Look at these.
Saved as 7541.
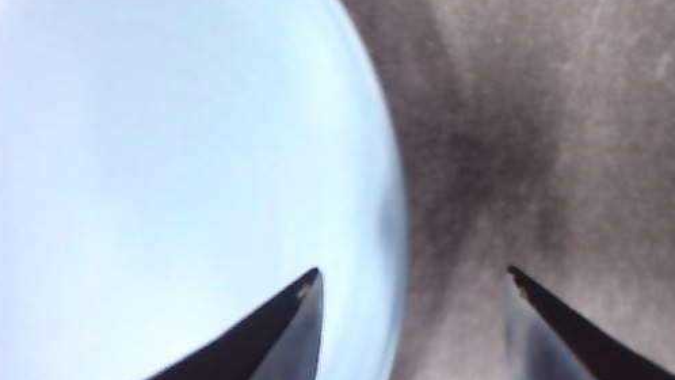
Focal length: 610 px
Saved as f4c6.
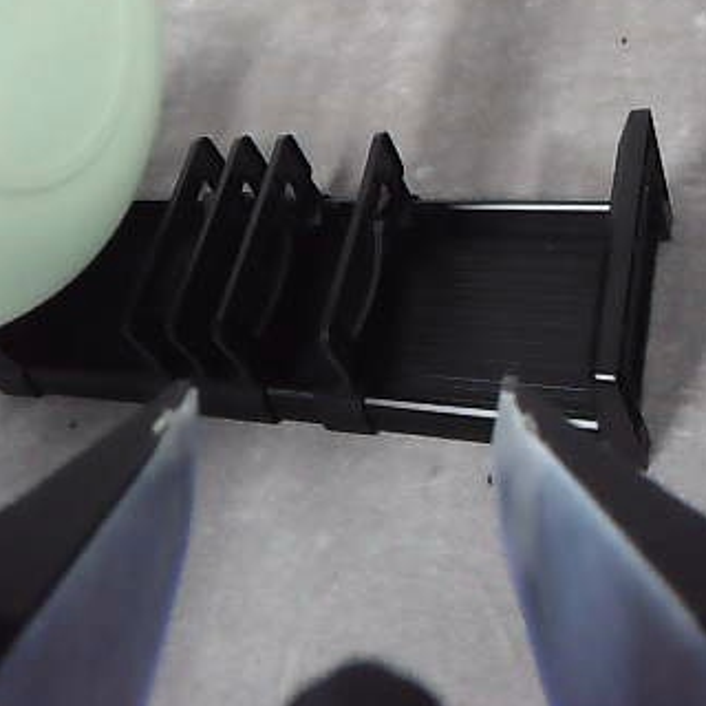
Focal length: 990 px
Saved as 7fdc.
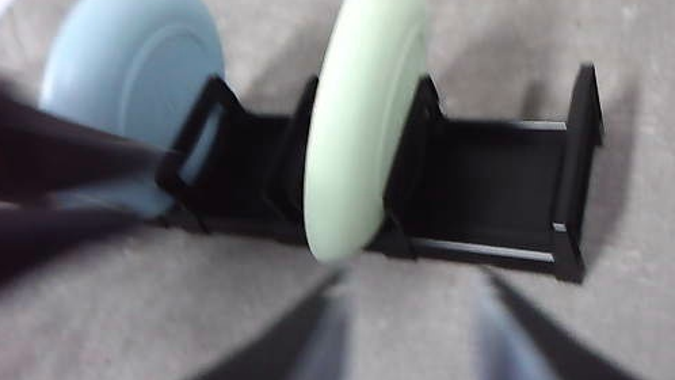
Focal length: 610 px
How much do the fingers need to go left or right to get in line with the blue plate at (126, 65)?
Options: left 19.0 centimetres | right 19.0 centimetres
left 19.0 centimetres
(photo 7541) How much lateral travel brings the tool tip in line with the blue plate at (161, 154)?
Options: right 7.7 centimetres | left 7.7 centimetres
left 7.7 centimetres
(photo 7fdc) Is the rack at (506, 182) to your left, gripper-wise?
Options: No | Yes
No
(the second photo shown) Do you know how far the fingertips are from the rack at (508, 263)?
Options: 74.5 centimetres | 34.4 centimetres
34.4 centimetres
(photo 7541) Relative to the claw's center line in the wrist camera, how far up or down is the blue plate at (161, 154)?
Up 0.9 centimetres
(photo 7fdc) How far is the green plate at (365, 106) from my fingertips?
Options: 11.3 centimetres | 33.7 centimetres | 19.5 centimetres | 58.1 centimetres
19.5 centimetres
